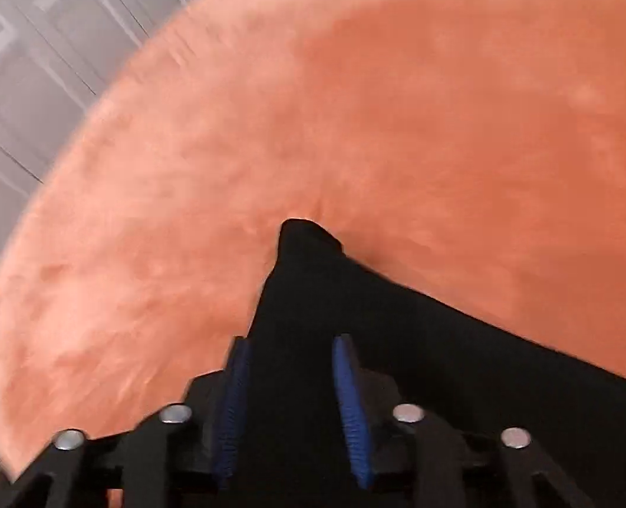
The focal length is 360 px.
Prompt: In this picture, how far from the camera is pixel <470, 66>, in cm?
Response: Pixel <470, 66> sits about 32.3cm away.

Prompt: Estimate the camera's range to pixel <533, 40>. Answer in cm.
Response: 31.4cm or so.

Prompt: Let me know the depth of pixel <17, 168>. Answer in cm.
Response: That's 83.8cm.

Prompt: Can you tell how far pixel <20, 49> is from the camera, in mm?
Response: Close to 718mm.

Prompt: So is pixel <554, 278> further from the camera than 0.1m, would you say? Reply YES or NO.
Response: YES

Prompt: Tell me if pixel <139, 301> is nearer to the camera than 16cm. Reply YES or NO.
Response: NO

